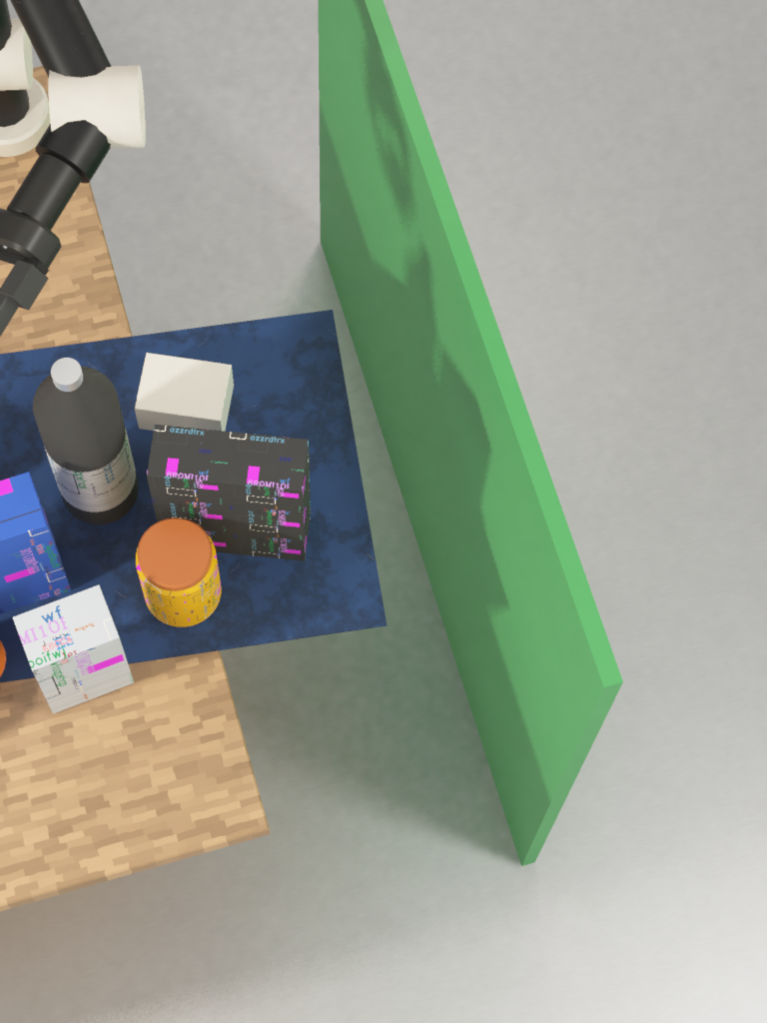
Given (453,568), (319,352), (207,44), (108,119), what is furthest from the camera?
(207,44)

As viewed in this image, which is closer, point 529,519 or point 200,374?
point 529,519

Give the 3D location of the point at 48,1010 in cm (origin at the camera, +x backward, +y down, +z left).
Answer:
(-264.9, 67.4, 45.3)

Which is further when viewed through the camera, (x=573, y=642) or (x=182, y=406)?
(x=182, y=406)

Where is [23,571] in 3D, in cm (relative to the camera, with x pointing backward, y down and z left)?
(-209.6, 6.5, 38.5)

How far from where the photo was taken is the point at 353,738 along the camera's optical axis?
2.80m

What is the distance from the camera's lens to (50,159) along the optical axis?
194.0 centimetres

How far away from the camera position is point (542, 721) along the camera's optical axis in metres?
2.29

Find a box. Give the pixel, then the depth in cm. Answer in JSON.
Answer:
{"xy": [184, 393], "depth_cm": 222.5}

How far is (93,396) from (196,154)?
48.88 inches

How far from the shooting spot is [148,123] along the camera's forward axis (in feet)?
10.37

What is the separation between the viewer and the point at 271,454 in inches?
79.99

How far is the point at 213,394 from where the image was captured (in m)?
2.23

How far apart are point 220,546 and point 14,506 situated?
0.896ft

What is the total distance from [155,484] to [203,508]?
2.85 inches

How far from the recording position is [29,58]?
2303 millimetres

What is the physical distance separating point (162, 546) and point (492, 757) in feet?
2.69

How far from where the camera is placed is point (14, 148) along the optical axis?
2382 mm
